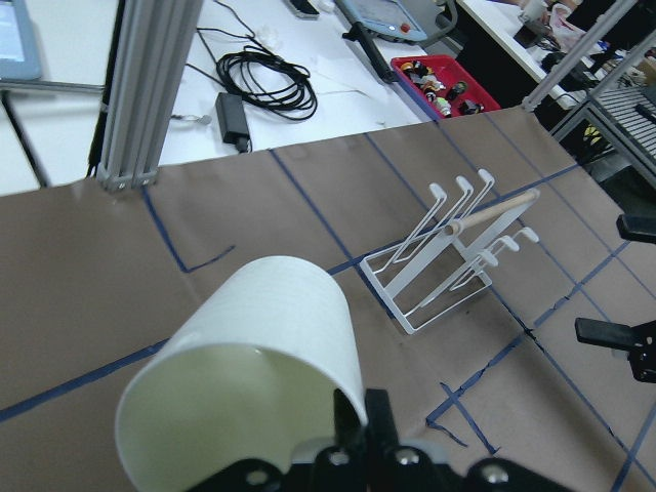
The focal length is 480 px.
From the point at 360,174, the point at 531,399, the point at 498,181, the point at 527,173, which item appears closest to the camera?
the point at 531,399

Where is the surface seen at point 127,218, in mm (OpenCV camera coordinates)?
(-248, -36, 582)

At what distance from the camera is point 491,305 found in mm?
801

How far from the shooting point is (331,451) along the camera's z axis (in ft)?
0.379

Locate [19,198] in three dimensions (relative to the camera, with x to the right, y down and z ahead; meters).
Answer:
(-0.350, -0.056, 0.534)

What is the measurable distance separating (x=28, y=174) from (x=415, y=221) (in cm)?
59.5

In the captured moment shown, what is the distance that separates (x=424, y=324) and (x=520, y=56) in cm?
159.7

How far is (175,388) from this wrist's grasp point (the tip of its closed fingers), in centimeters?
7.3

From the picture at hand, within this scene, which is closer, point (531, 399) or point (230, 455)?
point (230, 455)

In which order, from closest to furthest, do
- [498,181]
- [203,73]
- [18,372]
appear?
[18,372] < [203,73] < [498,181]

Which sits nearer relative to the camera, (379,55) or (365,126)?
(365,126)

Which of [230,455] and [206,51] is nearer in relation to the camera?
[230,455]

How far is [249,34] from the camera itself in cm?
109.4

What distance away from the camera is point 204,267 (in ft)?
1.946

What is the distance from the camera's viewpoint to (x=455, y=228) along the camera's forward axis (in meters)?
0.562

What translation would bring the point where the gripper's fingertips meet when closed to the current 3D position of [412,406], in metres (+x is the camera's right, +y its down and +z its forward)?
(0.093, 0.147, 0.452)

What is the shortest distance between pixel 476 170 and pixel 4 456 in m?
0.946

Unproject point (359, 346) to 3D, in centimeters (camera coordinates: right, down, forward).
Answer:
(3.8, 13.1, 62.9)

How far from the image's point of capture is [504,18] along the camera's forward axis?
83.25 inches

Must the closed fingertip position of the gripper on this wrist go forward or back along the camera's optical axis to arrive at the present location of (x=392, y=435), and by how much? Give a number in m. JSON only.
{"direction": "back", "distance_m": 0.033}

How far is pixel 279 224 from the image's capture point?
0.692m

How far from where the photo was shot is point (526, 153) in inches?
48.00

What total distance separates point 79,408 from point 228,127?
1.755ft

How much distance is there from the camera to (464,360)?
0.701 metres

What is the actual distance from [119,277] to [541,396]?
62.4cm

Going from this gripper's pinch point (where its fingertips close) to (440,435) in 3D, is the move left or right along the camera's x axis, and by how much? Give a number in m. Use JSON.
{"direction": "right", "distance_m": 0.127}

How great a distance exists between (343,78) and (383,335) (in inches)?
29.41
